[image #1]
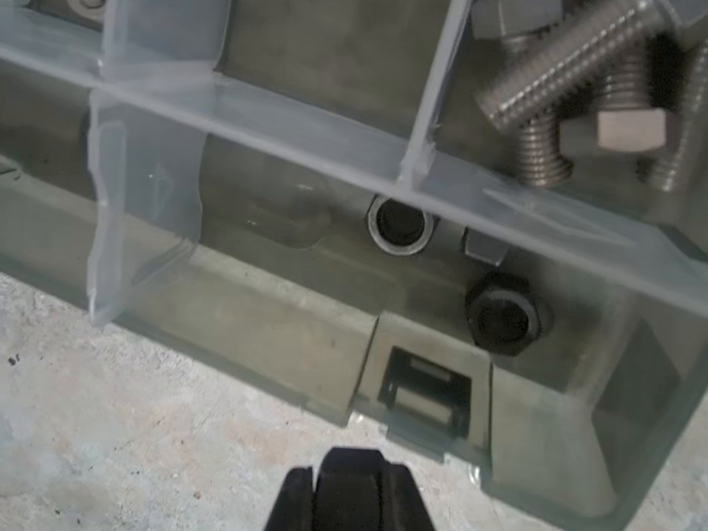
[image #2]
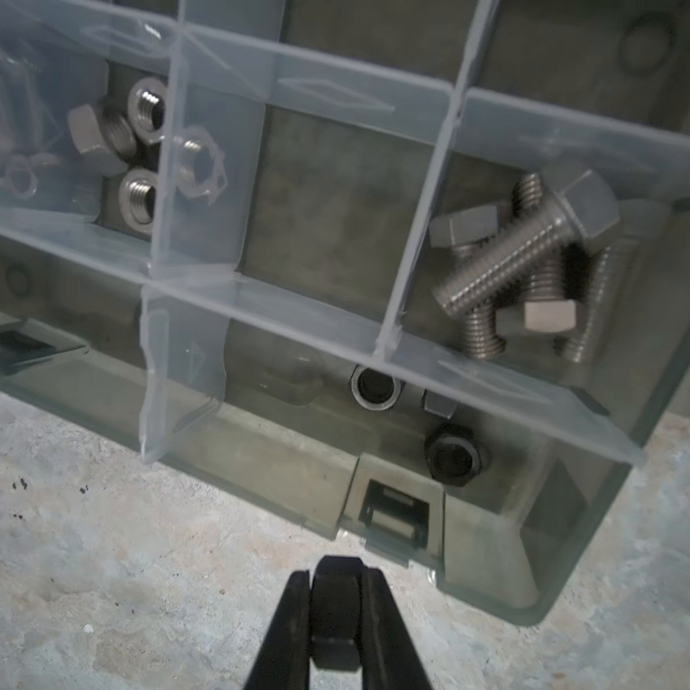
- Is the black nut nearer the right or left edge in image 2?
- right
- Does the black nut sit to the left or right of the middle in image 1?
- right
